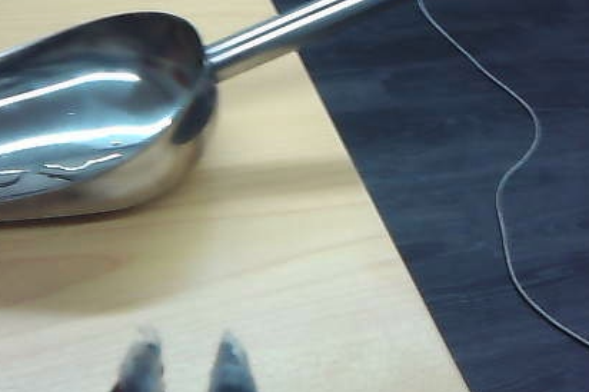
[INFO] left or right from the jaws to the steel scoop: Left
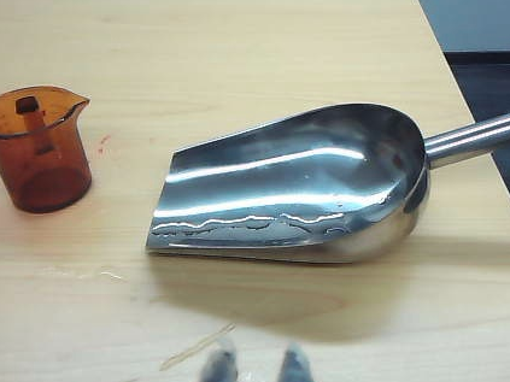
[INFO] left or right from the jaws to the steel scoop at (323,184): Right
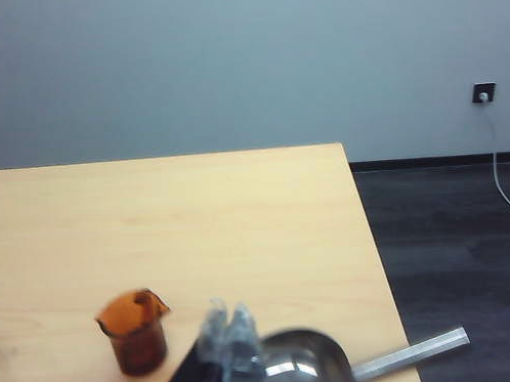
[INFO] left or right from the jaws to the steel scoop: Right
